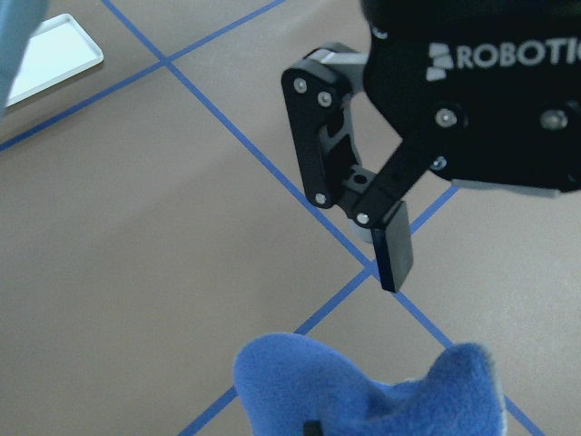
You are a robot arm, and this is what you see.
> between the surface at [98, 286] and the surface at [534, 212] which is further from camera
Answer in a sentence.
That's the surface at [534, 212].
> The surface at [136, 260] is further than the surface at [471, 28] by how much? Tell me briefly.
35.0cm.
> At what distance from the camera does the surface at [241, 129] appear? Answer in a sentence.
That's 55.0cm.
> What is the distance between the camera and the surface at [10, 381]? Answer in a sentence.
The depth is 39.8cm.
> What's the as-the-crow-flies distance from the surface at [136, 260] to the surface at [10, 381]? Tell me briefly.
Best guess: 16.0cm.
